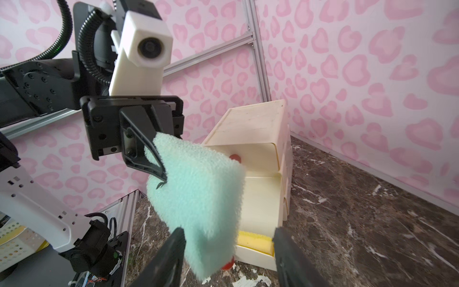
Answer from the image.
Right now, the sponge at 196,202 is 2.7cm from the gripper tips.
